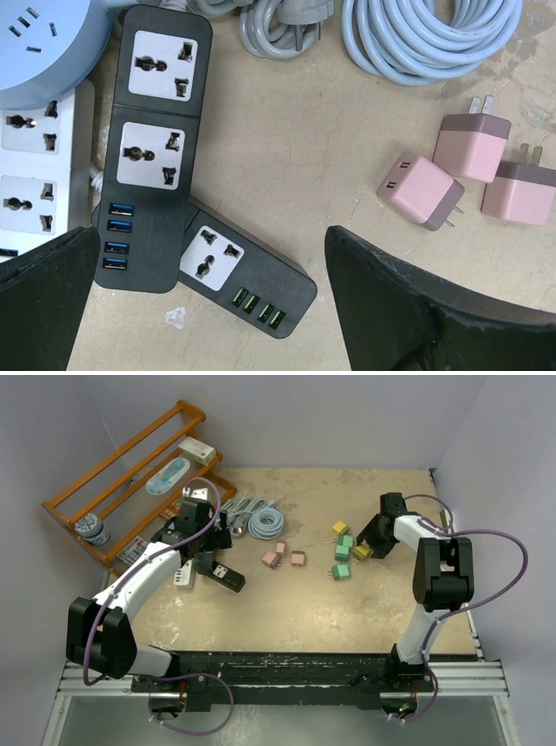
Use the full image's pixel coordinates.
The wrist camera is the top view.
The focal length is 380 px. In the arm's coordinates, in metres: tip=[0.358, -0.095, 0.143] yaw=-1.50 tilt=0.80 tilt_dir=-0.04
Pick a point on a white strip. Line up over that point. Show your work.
White strip: pixel (31, 177)
Spot straight below the gripper: (198, 203)
Gap right in the image ≈ -0.099 m
Gap up in the image ≈ 0.018 m
Image right, in the arm's axes = (cos(yaw), sin(yaw)) = (cos(-1.50), sin(-1.50)) = (0.071, -0.997)
Image up, in the arm's axes = (-sin(yaw), cos(yaw)) = (0.997, 0.071)
Move = gap right × image right + gap up × image up = -0.099 × (0.071, -0.997) + 0.018 × (0.997, 0.071) = (0.011, 0.100) m
New position = tip + move = (0.358, -0.095) + (0.011, 0.100) = (0.369, 0.005) m
Length of the move = √(0.011² + 0.100²) = 0.101 m
Already lined up (within 0.02 m)? 0.101 ≥ 0.02, so no
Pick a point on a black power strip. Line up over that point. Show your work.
Black power strip: pixel (152, 145)
Spot straight below the gripper: (198, 203)
Gap right in the image ≈ -0.027 m
Gap up in the image ≈ 0.037 m
Image right, in the arm's axes = (cos(yaw), sin(yaw)) = (cos(-1.50), sin(-1.50)) = (0.071, -0.997)
Image up, in the arm's axes = (-sin(yaw), cos(yaw)) = (0.997, 0.071)
Move = gap right × image right + gap up × image up = -0.027 × (0.071, -0.997) + 0.037 × (0.997, 0.071) = (0.035, 0.030) m
New position = tip + move = (0.358, -0.095) + (0.035, 0.030) = (0.393, -0.065) m
Length of the move = √(0.035² + 0.030²) = 0.046 m
Already lined up (within 0.02 m)? 0.046 ≥ 0.02, so no
